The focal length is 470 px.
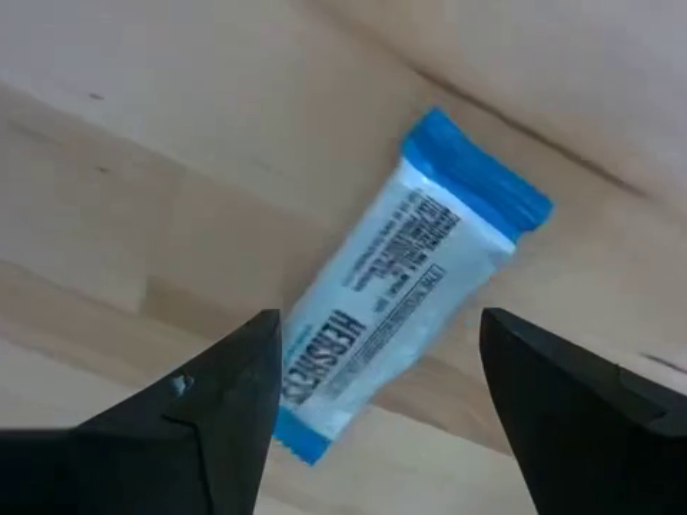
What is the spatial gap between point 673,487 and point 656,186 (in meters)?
0.073

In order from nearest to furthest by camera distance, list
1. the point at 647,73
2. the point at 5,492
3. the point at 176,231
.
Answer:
the point at 5,492
the point at 647,73
the point at 176,231

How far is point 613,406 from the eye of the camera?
64 mm

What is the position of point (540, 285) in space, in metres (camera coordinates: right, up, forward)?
(0.050, -0.007, 0.117)

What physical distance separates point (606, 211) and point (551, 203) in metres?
0.018

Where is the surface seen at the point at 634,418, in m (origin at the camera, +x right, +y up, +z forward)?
(0.038, -0.021, 0.060)

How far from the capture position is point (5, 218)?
0.119m

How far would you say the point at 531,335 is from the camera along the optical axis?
0.090 meters

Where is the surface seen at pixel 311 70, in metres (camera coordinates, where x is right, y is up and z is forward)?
(-0.007, 0.039, 0.097)

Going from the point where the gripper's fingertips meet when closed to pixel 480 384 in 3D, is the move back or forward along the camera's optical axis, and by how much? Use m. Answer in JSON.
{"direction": "forward", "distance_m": 0.025}

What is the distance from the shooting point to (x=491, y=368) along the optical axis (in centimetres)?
10.1

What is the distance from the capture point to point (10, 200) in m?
0.116

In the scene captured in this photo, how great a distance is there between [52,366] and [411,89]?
0.132 m

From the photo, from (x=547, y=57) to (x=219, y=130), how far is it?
71 millimetres

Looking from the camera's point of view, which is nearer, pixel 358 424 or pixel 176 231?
pixel 176 231

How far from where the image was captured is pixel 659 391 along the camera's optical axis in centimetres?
6.8

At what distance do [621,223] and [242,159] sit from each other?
90mm

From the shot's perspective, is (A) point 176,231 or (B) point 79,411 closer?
(A) point 176,231

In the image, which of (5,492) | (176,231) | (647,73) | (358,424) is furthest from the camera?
(358,424)

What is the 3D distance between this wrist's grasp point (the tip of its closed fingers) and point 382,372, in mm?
17

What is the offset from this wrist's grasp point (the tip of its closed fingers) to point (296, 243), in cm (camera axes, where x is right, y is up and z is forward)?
(-2.3, 2.1, 0.5)

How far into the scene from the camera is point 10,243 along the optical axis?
12.2 cm

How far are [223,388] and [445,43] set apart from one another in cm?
7.7

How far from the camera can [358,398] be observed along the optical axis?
0.415 ft

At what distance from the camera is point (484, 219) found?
3.90 inches

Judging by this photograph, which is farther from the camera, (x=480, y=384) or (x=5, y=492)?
(x=480, y=384)

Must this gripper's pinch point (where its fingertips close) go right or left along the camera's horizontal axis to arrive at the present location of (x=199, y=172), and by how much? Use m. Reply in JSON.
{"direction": "left", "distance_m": 0.045}
